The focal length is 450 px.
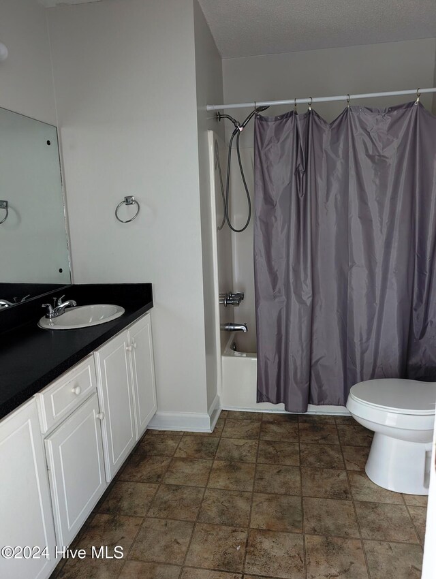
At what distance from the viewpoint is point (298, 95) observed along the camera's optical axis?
312 cm

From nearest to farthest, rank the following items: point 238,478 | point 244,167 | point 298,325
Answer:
point 238,478, point 298,325, point 244,167

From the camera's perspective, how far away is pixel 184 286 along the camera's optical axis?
8.27 feet

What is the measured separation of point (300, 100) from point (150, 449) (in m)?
2.07

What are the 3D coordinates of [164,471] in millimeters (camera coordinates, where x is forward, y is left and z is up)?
(2285, 271, -924)

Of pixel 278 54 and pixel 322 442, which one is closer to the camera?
pixel 322 442

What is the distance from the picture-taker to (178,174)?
7.91ft

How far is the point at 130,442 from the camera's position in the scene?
88.9 inches

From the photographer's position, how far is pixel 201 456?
242 cm

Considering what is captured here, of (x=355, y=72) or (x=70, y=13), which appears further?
(x=355, y=72)

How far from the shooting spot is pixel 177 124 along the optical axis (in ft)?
7.77

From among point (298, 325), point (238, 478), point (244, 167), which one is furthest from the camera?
point (244, 167)

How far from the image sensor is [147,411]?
2.50 metres

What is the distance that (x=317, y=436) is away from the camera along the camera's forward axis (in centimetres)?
258

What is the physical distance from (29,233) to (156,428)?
52.7 inches

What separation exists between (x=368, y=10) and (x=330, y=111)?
2.16 ft

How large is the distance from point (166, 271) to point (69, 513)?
4.25 ft

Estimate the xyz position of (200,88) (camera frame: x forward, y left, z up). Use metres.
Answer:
(2.42, 0.09, 1.08)

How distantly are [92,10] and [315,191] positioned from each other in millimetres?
1511

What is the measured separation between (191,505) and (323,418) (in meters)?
1.09

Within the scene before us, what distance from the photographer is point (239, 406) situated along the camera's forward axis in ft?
9.57

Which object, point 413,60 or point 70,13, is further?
point 413,60

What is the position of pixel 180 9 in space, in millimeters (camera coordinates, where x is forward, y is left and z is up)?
(2279, 188, 1418)
